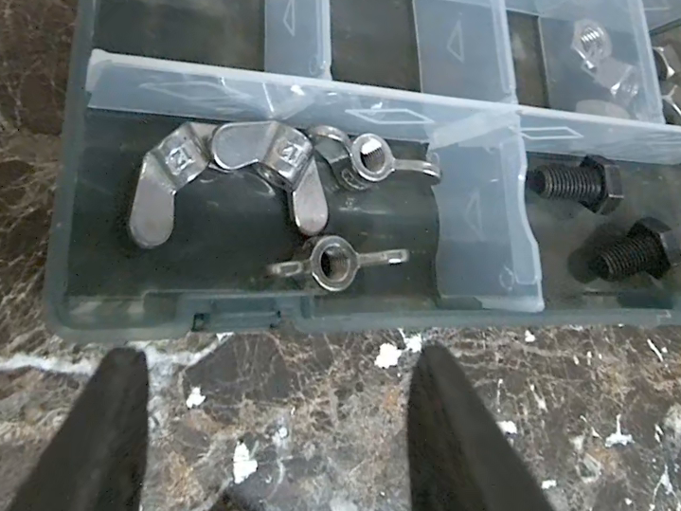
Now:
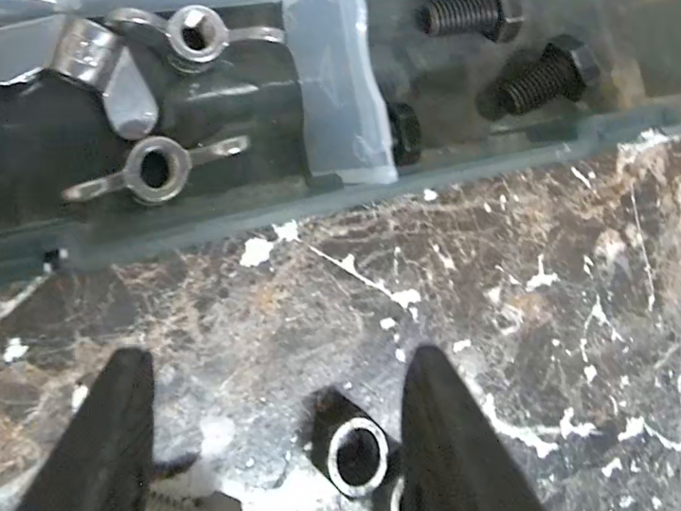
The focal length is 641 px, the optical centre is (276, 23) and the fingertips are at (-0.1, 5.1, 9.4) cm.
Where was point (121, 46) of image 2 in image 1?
[312, 156]
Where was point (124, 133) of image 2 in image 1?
[302, 228]
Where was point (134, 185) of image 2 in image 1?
[315, 273]
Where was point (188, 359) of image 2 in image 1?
[326, 440]
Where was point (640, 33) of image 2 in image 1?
out of view
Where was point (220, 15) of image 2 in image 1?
[388, 145]
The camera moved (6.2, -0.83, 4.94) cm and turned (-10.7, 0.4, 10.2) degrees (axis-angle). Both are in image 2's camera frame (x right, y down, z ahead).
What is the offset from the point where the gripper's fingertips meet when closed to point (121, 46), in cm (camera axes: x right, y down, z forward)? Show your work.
Match in image 1: (312, 156)
Lens distortion: small
Without the rotation = (312, 156) rotated by (10.7, -0.4, -10.2) degrees = (319, 27)
Parallax in x = 319 - 121 = 198 px
Pixels from centre = 319 - 276 = 43 px
Depth = (focal length * move right - pixels from centre * move ahead) / parallax = (641 * 6.2 - 43 * 4.94) / 198 = (3974.2 - 212.42) / 198 = 3761.78 / 198 = 19.0 cm
Right of the camera = (x - centre x) * depth / focal length = (121 - 276) * 19.0 / 641 = -4.6 cm
Down from the camera = (y - centre y) * depth / focal length = (46 - 23) * 19.0 / 641 = 0.7 cm
Offset = (right, down, depth) - fingertips = (-4.6, 0.7, 19.0) - (-0.1, 5.1, 9.4) = (-4.5, -4.4, 9.6) cm
Between the fingers? no
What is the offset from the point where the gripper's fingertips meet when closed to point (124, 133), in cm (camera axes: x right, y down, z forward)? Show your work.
Match in image 1: (302, 228)
Lens distortion: small
Without the rotation = (302, 228) rotated by (10.7, -0.4, -10.2) degrees = (321, 96)
Parallax in x = 321 - 124 = 197 px
Pixels from centre = 321 - 276 = 45 px
Depth = (focal length * move right - pixels from centre * move ahead) / parallax = (641 * 6.2 - 45 * 4.94) / 197 = (3974.2 - 222.3) / 197 = 3751.9 / 197 = 19.0 cm
Right of the camera ≈ -4.5 cm
Down from the camera ≈ 3.0 cm
Offset = (right, down, depth) - fingertips = (-4.5, 3.0, 19.0) - (-0.1, 5.1, 9.4) = (-4.4, -2.1, 9.6) cm
Between the fingers? no
